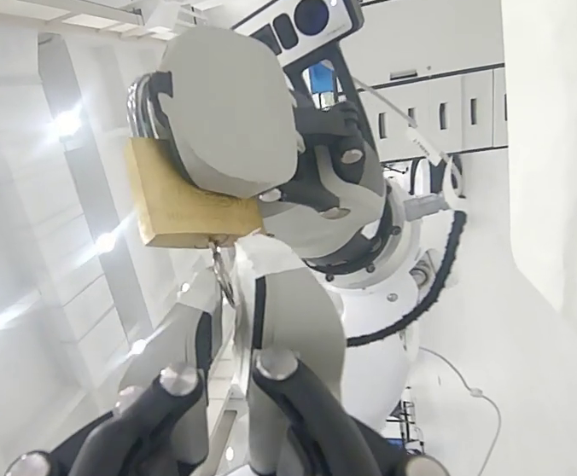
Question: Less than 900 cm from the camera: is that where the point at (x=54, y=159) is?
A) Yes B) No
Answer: A)

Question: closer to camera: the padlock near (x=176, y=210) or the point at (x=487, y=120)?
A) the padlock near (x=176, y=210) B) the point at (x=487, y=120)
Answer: A)

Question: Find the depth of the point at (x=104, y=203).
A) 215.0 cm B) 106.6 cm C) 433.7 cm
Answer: C)

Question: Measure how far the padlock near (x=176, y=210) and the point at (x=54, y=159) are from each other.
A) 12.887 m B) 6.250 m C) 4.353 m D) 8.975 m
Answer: C)

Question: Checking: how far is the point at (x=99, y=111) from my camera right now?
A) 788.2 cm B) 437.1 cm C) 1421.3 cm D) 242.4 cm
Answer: B)

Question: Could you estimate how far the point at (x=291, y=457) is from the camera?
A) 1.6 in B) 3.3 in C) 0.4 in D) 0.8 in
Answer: B)

